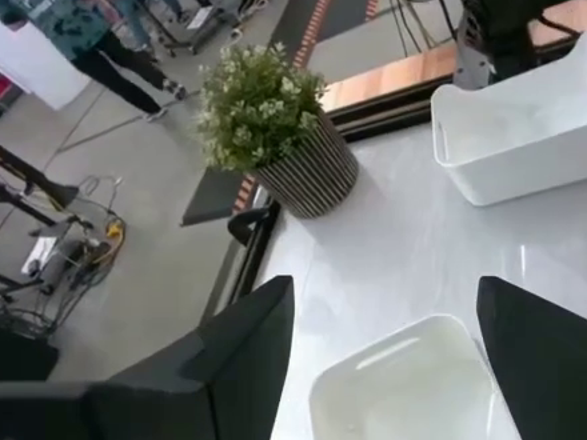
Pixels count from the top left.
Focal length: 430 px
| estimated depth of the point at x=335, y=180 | 0.58 m |
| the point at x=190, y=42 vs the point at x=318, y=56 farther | The point at x=190, y=42 |
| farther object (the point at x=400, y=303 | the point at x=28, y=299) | The point at x=28, y=299 |
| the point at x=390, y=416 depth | 0.40 m |
